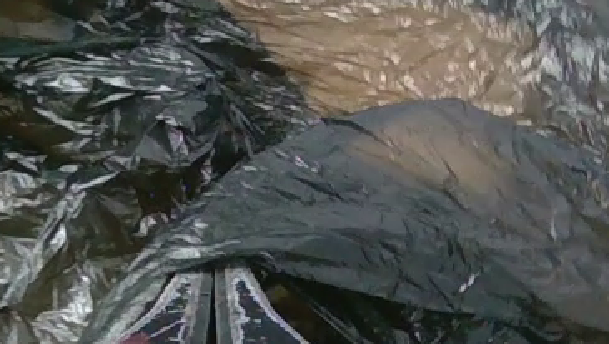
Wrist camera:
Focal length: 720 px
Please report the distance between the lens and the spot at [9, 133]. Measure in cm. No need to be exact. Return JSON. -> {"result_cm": 21}
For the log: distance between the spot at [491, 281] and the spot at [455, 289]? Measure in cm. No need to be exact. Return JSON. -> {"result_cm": 1}
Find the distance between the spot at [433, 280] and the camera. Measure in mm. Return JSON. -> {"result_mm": 154}
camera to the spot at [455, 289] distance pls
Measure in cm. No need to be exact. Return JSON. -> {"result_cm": 16}
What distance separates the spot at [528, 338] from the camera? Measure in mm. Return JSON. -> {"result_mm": 160}
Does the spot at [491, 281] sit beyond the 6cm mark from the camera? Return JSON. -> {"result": true}
